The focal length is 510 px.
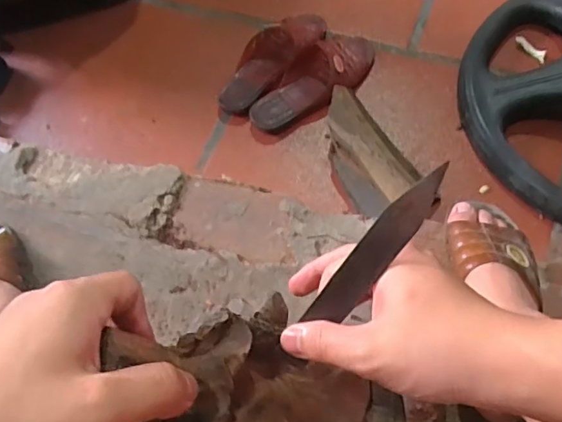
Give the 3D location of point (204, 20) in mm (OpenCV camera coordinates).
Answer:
(-130, -326, 895)

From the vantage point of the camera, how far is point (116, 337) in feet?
0.804

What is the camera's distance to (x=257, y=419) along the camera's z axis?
0.933 feet

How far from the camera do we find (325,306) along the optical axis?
11.09 inches

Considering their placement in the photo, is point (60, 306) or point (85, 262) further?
point (85, 262)

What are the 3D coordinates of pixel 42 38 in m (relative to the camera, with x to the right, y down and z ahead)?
(-0.398, -0.290, 0.894)

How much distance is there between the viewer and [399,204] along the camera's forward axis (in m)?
0.244

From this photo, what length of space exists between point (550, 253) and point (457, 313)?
1.635 feet

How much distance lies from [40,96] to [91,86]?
0.269 feet

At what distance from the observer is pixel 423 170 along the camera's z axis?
72.6 cm

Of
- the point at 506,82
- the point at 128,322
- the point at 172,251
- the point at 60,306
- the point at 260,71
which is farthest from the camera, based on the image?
the point at 260,71

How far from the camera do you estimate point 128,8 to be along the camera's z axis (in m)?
0.913

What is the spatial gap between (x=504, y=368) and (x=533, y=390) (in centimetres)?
1.4

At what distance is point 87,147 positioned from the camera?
79.7 centimetres

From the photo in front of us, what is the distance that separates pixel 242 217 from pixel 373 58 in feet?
1.163

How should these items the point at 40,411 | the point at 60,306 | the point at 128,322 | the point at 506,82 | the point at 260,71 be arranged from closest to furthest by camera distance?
the point at 40,411
the point at 60,306
the point at 128,322
the point at 506,82
the point at 260,71

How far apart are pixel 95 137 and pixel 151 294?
0.318 meters

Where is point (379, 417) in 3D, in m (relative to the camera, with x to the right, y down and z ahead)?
(0.076, 0.159, 0.392)

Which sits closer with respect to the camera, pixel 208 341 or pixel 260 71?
pixel 208 341

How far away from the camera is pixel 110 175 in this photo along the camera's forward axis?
678mm

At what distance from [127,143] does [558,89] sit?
0.620m

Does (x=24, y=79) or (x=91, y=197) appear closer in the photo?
(x=91, y=197)

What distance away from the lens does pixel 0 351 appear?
0.211 meters
